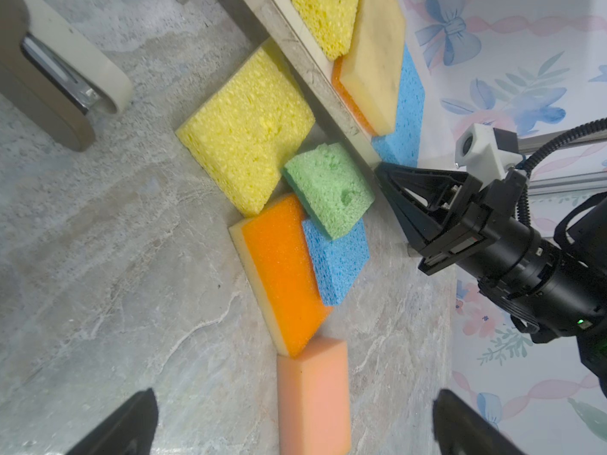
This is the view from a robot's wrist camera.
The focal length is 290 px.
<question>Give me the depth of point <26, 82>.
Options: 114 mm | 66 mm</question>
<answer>114 mm</answer>
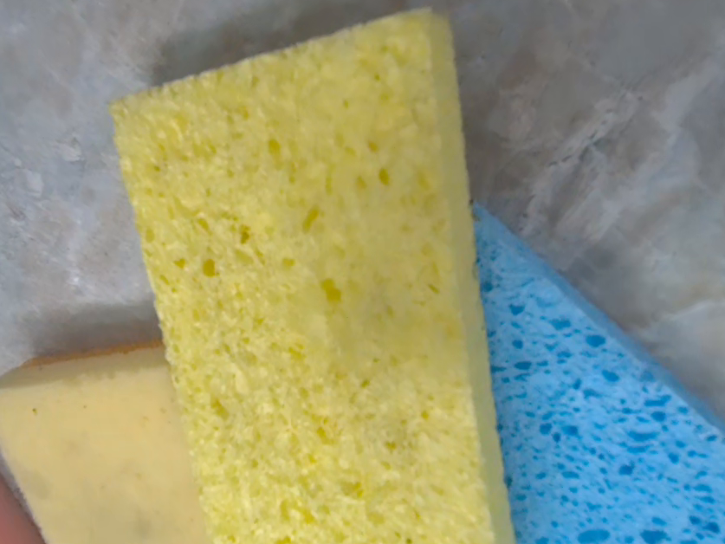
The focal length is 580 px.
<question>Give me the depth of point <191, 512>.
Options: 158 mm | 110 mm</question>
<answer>158 mm</answer>
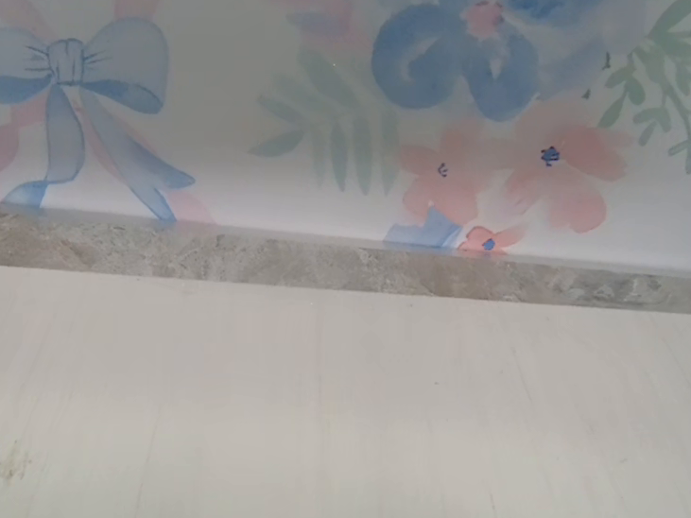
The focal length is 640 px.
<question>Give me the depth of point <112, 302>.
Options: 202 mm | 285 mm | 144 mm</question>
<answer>285 mm</answer>
